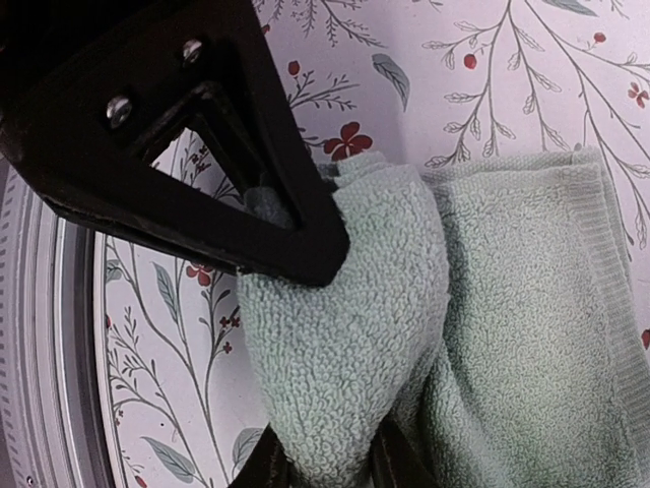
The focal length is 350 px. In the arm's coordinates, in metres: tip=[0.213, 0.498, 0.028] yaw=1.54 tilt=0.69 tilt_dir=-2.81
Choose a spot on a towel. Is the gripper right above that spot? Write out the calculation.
Towel: at (341, 351)
Going straight down, the gripper lands at: (331, 418)
Gap right in the picture: about 0.008 m
Gap up in the picture: about 0.023 m
Picture right, in the arm's axes = (cos(yaw), sin(yaw)) = (cos(1.54), sin(1.54)) = (0.031, 1.000)
Picture up, in the arm's axes = (-sin(yaw), cos(yaw)) = (-1.000, 0.031)
Move = gap right * picture right + gap up * picture up = 0.008 * (0.031, 1.000) + 0.023 * (-1.000, 0.031) = (-0.023, 0.009) m
Goal = tip + move = (0.213, 0.498) + (-0.023, 0.009) = (0.190, 0.507) m
Length of the move = sqrt((-0.023)^2 + 0.009^2) = 0.025 m
Lined up (within 0.02 m)? 0.025 >= 0.02, so no
